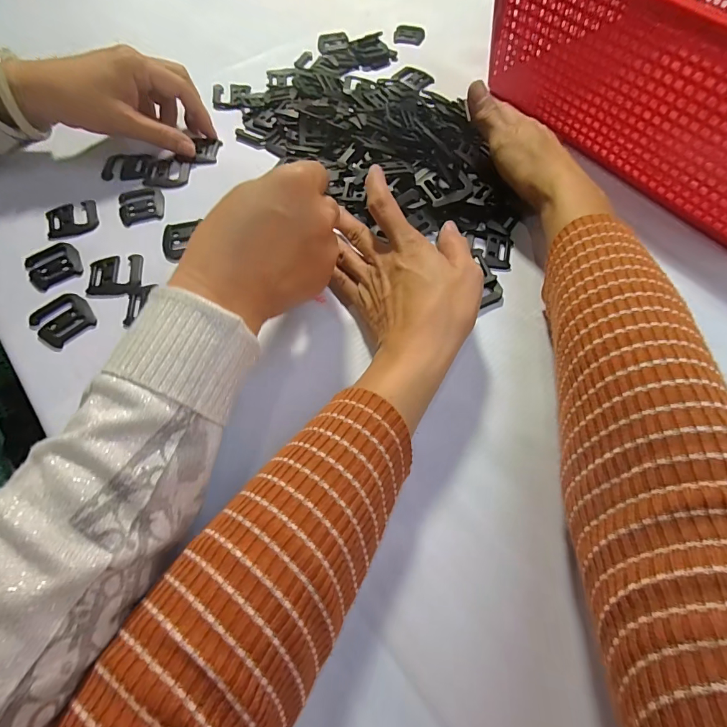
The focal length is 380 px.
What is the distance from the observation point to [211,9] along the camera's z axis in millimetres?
560

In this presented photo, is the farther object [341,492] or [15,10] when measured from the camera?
[15,10]

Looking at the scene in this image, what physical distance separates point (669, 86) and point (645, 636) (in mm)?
357

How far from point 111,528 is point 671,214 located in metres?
0.453

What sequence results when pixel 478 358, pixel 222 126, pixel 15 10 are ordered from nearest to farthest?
1. pixel 478 358
2. pixel 222 126
3. pixel 15 10

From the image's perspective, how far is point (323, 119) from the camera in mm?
361

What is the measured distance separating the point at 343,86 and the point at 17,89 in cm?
27.9

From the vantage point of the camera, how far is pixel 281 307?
8.69 inches

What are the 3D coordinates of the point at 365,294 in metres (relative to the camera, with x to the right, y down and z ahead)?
(0.001, -0.047, 0.264)

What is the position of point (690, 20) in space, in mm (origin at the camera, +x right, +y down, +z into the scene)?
(215, -226, 252)

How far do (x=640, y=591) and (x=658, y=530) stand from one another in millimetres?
24

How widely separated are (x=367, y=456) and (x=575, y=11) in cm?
38.5

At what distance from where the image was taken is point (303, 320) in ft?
0.913

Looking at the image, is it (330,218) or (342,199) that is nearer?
(330,218)

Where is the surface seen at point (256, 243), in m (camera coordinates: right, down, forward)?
(-0.055, -0.061, 0.196)

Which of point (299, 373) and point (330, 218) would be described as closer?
point (330, 218)

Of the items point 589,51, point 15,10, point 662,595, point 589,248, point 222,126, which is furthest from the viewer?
point 15,10

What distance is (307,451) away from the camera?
18.2 centimetres

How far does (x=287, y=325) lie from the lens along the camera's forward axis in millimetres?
276

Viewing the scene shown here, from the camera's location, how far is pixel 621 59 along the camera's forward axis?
11.63 inches

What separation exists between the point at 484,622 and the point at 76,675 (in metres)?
0.177

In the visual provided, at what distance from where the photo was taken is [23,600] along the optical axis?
0.124m

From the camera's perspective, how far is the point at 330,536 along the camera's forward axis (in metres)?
0.165
